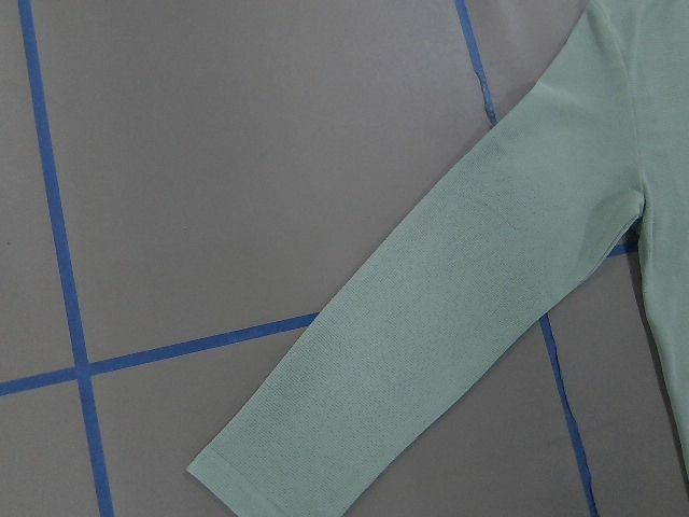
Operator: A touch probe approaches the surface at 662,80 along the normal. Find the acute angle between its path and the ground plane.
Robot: 90 degrees
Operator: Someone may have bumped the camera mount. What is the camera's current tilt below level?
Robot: 78 degrees
